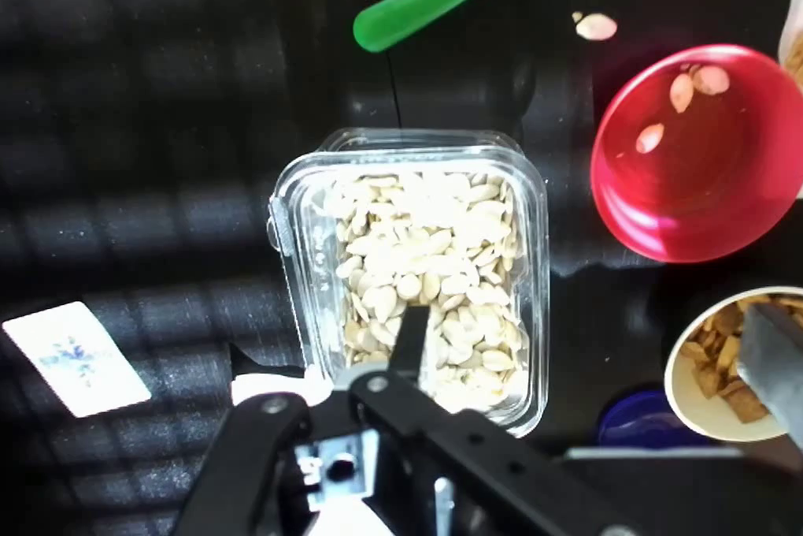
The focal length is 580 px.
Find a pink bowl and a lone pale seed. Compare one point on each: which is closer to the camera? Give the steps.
Pink bowl: pixel (731, 173), depth ~ 35.9 cm
Lone pale seed: pixel (597, 27), depth ~ 32.4 cm
Compare the depths: 32.4 < 35.9
Answer: lone pale seed
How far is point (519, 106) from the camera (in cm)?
34.4
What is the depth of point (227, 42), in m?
0.327
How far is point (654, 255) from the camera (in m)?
0.336
